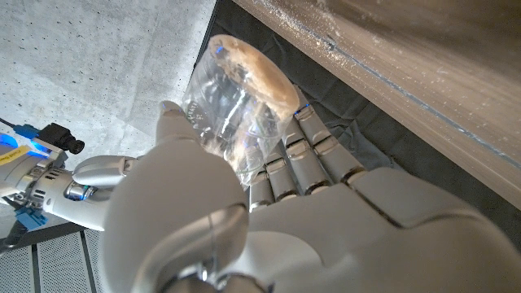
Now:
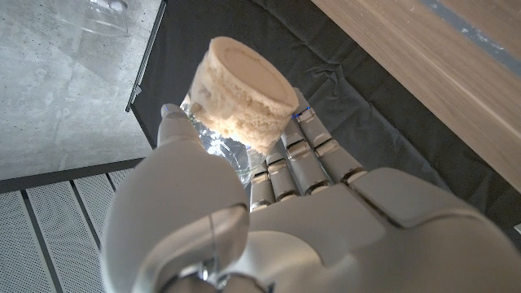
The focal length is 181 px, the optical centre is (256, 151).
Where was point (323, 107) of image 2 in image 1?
hidden
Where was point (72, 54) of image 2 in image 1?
[124, 118]
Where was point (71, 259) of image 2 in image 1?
out of view
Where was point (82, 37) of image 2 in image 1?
[133, 104]
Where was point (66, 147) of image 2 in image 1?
hidden
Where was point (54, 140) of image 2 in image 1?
hidden
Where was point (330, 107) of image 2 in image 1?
hidden
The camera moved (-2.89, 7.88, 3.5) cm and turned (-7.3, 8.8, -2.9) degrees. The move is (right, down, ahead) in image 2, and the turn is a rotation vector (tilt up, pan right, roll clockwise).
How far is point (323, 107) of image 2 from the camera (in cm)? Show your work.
Same point in image 1: hidden, so can't triangulate
Estimated depth ≈ 50.7 cm
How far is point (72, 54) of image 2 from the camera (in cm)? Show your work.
Same point in image 1: (124, 118)
Lens distortion: small, but non-square pixels can throw off triangulation
Estimated depth ≈ 83.4 cm
